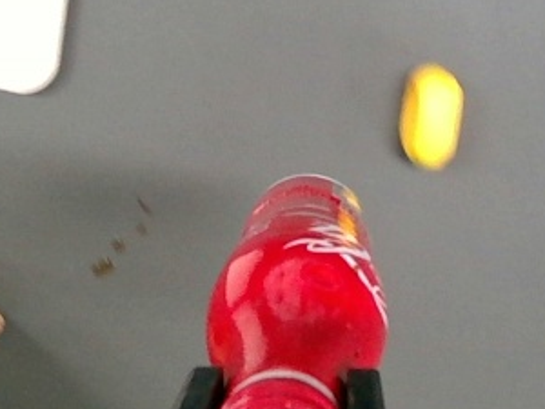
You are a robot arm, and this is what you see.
Could you check if the spot at (108, 237) is closer to the camera than 1.6 m? Answer yes or no.
Yes.
From the camera, how far is the spot at (440, 311), in meters?
I'd say 0.655 m.
Distance of the spot at (440, 311) relative to the spot at (387, 48), in meters?
Approximately 0.250 m.
Measure the spot at (315, 33) to the spot at (108, 237), straight line. Report lengths in meters.
It comes to 0.268 m.
